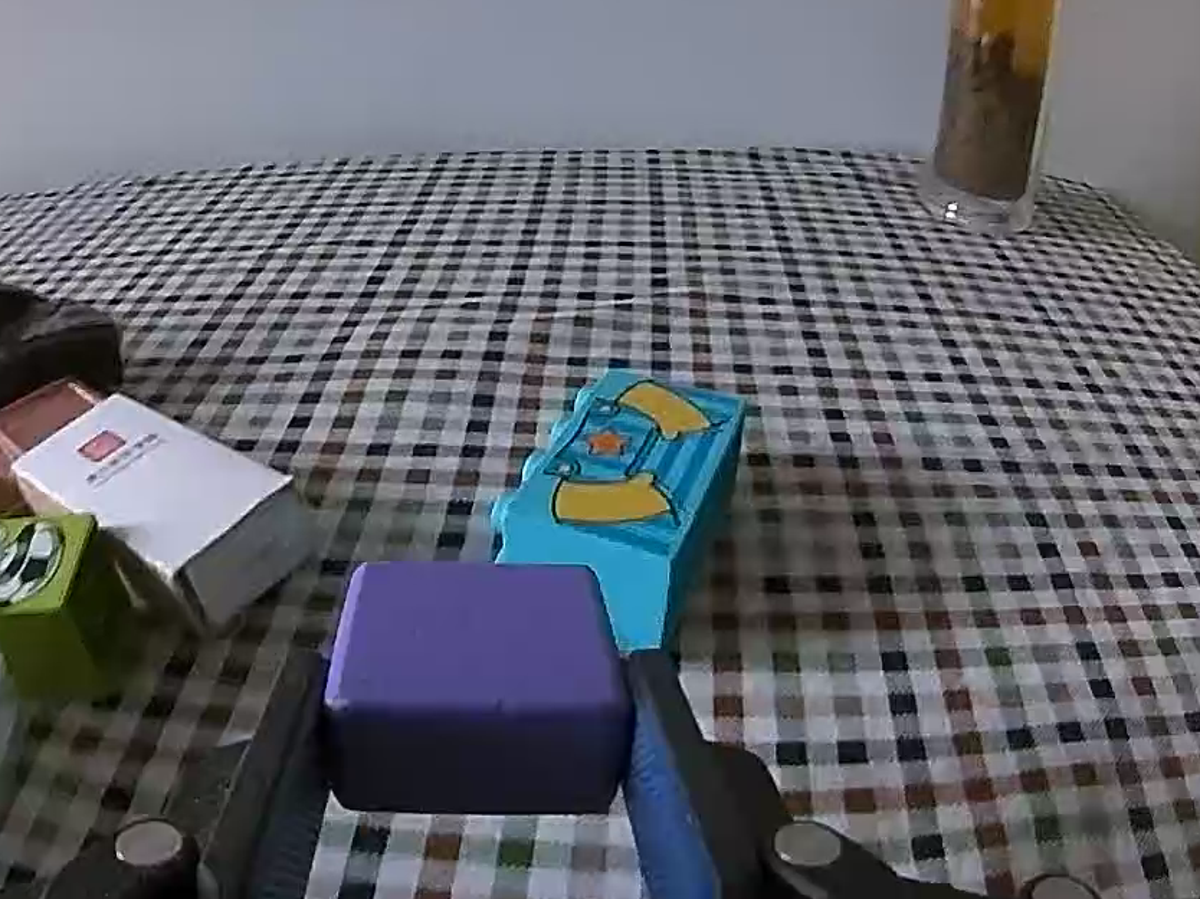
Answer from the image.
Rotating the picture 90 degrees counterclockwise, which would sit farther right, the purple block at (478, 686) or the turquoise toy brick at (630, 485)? the purple block
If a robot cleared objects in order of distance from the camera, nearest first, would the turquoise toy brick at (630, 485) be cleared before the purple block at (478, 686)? no
